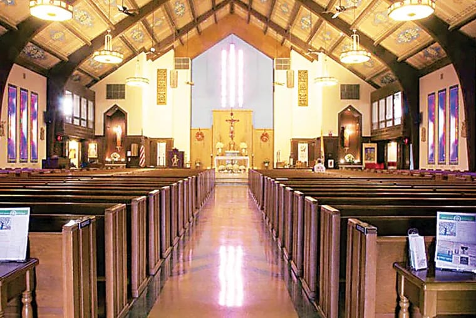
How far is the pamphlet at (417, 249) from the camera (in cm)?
203.1
